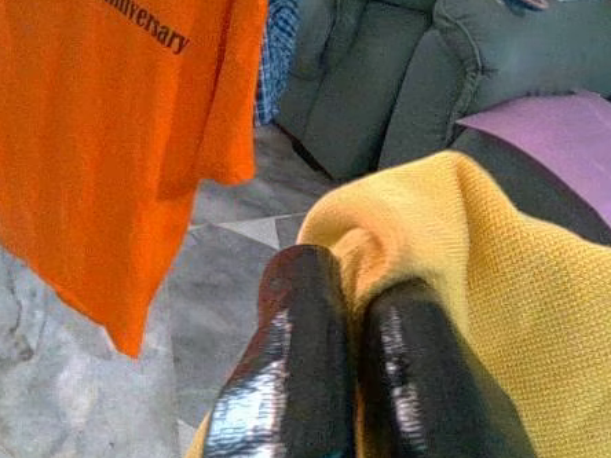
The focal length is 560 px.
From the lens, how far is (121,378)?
0.90 m

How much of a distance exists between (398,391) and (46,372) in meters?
0.94

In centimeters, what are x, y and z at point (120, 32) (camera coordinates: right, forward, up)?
(-19.7, 59.0, 20.8)

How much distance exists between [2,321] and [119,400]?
24.4 centimetres

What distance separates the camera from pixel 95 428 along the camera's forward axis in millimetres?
830

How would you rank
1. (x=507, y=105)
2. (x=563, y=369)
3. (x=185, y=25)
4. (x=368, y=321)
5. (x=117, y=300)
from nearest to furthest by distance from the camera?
(x=368, y=321) < (x=563, y=369) < (x=185, y=25) < (x=117, y=300) < (x=507, y=105)

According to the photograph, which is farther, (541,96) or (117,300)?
(541,96)

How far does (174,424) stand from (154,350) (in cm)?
14.1

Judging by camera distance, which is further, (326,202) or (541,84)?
(541,84)

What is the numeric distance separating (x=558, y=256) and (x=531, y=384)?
2.3 cm

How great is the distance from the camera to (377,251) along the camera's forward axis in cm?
8.4

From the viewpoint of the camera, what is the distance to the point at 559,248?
3.68 inches

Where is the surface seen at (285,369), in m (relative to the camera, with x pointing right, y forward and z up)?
(-0.002, 0.063, -0.016)

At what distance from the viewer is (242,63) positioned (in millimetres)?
534

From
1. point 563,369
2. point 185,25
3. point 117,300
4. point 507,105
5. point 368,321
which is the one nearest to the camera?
point 368,321

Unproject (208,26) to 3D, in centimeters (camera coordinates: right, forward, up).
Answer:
(-9.4, 53.7, 19.4)

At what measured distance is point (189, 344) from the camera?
980mm

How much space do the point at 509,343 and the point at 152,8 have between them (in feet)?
1.81

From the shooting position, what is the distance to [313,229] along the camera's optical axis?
101 mm

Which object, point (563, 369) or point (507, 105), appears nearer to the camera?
point (563, 369)

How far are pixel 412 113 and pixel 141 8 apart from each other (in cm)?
72.6

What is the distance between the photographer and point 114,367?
2.980ft

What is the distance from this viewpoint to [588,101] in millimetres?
1126
